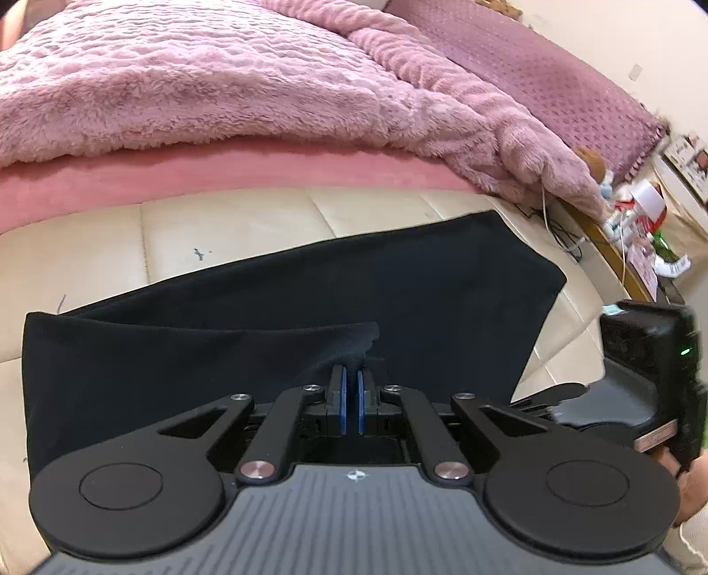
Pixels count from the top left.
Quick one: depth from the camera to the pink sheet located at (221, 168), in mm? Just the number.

353

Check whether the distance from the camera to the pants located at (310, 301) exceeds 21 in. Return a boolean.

False

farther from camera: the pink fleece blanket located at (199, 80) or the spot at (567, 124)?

spot at (567, 124)

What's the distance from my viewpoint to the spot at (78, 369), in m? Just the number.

0.162

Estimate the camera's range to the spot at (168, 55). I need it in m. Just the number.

0.288

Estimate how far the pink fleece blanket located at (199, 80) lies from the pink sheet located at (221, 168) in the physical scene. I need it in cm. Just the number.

12.1

